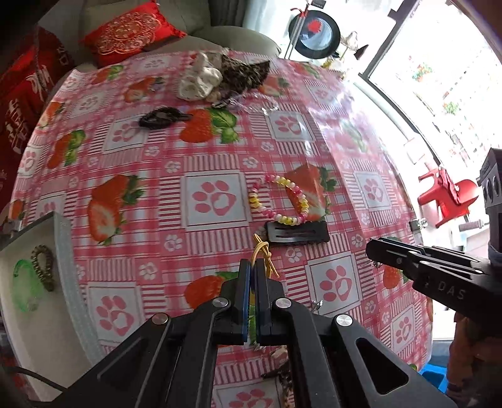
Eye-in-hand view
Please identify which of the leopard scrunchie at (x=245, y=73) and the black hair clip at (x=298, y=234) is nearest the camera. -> black hair clip
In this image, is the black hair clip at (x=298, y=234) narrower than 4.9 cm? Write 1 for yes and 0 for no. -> 1
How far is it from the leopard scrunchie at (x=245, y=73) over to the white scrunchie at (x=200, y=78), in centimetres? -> 8.3
